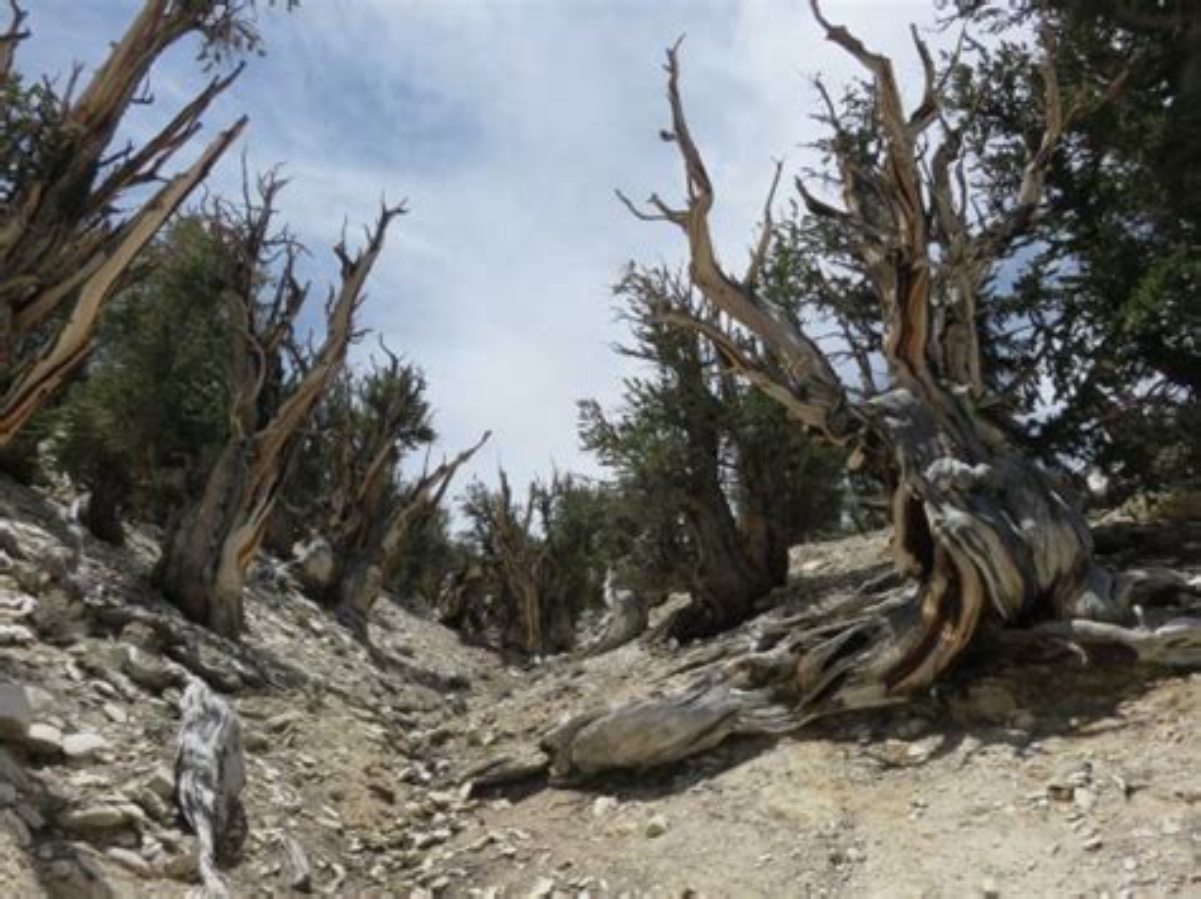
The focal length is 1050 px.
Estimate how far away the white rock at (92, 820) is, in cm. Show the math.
Edge pixels: (58, 827), (136, 814)
True size ≈ 25.2 cm
Size in the image = √((136 − 58)² + (827 − 814)²) = 79 px
Distance = focal length × true size / size in the image = 1050 × 25.2 / 79 = 334.9 cm
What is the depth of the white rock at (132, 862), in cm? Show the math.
Edge pixels: (107, 849), (152, 874)
True size ≈ 16.0 cm
Size in the image = √((152 − 107)² + (874 − 849)²) = 51 px
Distance = focal length × true size / size in the image = 1050 × 16.0 / 51 = 329.4 cm
